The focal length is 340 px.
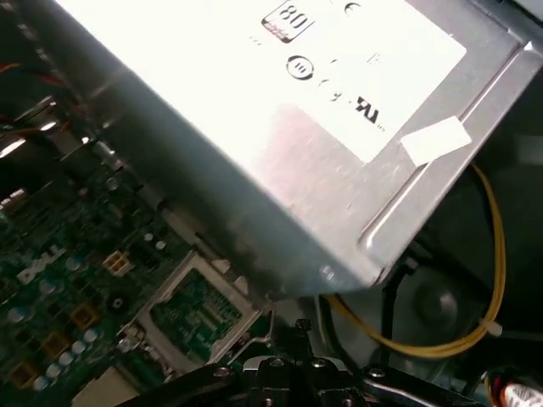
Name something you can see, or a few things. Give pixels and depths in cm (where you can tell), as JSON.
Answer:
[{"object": "white label", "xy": [339, 68], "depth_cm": 7.5}, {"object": "yellow cable", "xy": [500, 280]}]

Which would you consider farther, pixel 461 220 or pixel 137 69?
pixel 461 220

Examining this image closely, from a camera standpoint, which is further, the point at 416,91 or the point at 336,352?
the point at 336,352

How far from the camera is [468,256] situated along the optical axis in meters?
0.202

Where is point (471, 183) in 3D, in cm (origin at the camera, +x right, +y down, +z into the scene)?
(9.4, -1.1, 15.6)

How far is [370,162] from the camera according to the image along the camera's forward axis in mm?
69

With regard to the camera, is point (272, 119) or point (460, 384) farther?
point (460, 384)

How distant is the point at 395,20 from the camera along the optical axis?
8.1cm

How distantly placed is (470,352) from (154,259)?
0.197m

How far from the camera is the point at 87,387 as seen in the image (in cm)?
16.7

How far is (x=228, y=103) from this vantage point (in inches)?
2.71

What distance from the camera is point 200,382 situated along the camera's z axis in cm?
10.0

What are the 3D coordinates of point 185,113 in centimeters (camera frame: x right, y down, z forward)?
(-1.7, -1.9, 6.7)

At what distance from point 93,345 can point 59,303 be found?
0.030 meters

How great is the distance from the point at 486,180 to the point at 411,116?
3.77 inches

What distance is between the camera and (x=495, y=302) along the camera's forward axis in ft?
0.464

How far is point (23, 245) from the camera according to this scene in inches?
7.35

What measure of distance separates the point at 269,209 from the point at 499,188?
12.9 centimetres
